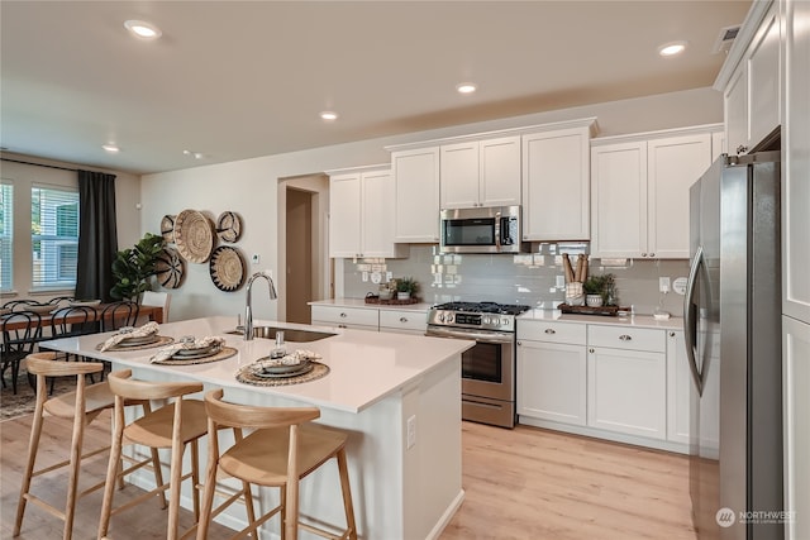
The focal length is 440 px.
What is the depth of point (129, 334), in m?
2.365
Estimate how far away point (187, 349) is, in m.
2.104
